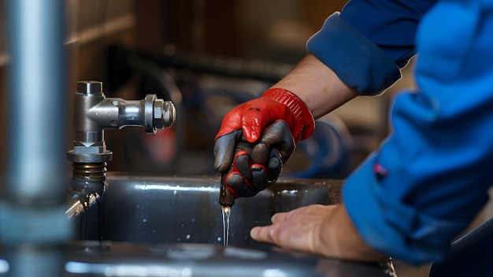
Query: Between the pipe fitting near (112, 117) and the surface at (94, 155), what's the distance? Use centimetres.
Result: roughly 6 cm
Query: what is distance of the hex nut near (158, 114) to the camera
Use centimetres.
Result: roughly 152 cm
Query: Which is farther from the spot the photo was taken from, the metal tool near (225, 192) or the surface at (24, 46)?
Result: the metal tool near (225, 192)
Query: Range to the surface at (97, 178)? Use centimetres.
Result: roughly 158 cm
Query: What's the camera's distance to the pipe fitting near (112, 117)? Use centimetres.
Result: roughly 152 cm
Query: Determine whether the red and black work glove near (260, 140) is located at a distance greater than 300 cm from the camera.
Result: nope
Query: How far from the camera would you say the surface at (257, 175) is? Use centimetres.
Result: roughly 154 cm
